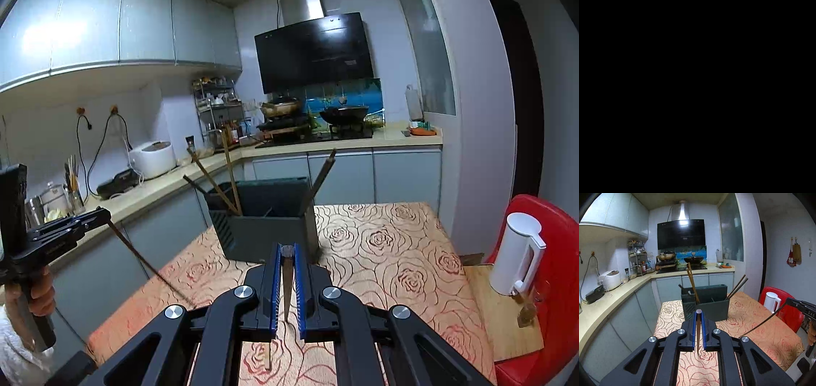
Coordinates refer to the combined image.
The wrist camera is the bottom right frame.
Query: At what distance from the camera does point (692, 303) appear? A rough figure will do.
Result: About 368 millimetres
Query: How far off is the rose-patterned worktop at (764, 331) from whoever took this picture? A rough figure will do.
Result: About 309 millimetres
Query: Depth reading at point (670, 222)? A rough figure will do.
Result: About 1225 millimetres
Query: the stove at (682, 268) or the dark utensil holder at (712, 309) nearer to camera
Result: The dark utensil holder
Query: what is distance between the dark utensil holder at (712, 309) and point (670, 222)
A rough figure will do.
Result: About 1631 millimetres
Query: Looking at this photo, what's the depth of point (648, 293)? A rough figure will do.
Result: About 1077 millimetres
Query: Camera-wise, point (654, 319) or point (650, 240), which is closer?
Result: Point (654, 319)
